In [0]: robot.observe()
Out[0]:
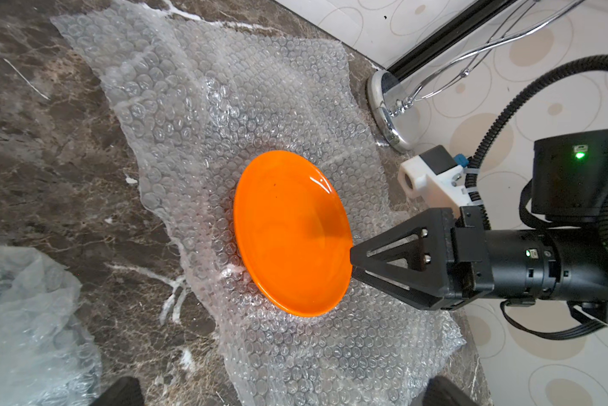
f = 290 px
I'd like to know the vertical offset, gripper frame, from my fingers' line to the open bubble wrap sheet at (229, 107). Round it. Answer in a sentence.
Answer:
Moving 6cm up aligns it.
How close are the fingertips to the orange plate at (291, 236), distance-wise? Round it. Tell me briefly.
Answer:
Close to 19cm.
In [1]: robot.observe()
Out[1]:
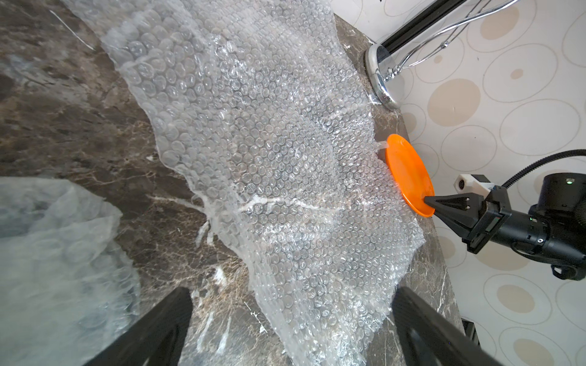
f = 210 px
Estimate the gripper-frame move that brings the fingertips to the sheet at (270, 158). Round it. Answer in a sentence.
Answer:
Move the gripper 2cm left, 1cm up and 15cm forward.
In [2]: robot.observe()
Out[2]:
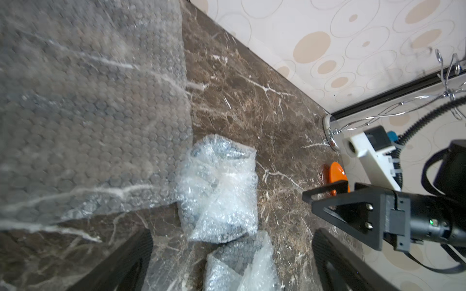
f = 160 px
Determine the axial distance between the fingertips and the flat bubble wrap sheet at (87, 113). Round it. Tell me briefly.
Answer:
12cm forward.
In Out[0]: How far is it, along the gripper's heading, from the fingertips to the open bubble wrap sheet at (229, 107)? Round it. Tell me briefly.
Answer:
24cm from the fingertips.
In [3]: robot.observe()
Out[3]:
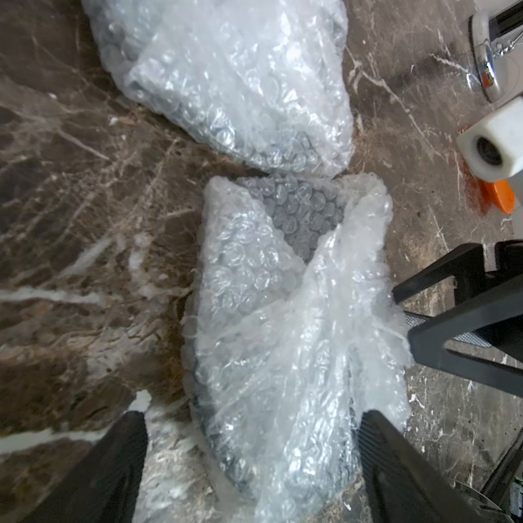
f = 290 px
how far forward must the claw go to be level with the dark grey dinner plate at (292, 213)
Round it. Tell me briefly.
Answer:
Around 6cm forward.
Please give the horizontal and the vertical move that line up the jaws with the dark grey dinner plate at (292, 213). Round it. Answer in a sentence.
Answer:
2cm right and 5cm up should do it.
